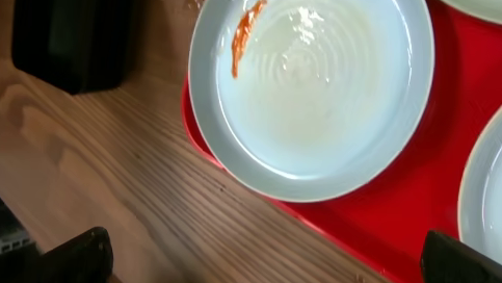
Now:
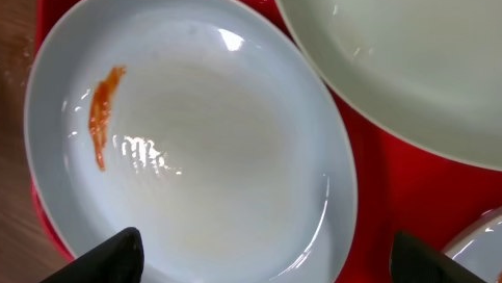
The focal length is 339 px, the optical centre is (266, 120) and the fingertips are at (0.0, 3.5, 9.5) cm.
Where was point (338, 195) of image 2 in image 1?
[416, 80]
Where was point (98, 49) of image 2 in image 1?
out of view
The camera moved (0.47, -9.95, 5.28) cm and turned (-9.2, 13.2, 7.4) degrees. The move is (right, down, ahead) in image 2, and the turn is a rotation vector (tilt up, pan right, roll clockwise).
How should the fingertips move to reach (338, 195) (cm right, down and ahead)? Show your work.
Match in image 1: (416, 80)
Lens distortion: small
With the camera's turn undone = (416, 80) rotated by (9.2, -13.2, -7.4) degrees = (324, 14)
Shift in y = 14 - 195 = -181 px
Pixels from centre = 14 - 120 = -106 px
Depth = (focal length * move down - pixels from centre * move ahead) / shift = (339 * (-9.95) - (-106) * 5.28) / (-181) = (-3373.05 - (-559.68)) / (-181) = -2813.37 / (-181) = 15.5 cm
Right of the camera = (x - centre x) * depth / focal length = (338 - 266) * 15.5 / 339 = 3.3 cm
Down from the camera = (y - centre y) * depth / focal length = (195 - 120) * 15.5 / 339 = 3.4 cm
From the fingertips = (right, down, depth) - fingertips = (3.3, 3.4, 15.5) - (0.0, 3.5, 9.5) = (3.3, -0.1, 6.0) cm
Is that point where the fingertips would close? no
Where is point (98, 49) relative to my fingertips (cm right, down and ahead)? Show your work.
Match in image 1: out of view, so can't triangulate
Depth ~ 17.7 cm
Right of the camera = (x - centre x) * depth / focal length = (98 - 266) * 17.7 / 339 = -8.8 cm
Down from the camera = (y - centre y) * depth / focal length = (49 - 120) * 17.7 / 339 = -3.7 cm
From the fingertips = (right, down, depth) - fingertips = (-8.8, -3.7, 17.7) - (0.0, 3.5, 9.5) = (-8.8, -7.2, 8.2) cm
Is that point where the fingertips would close? no
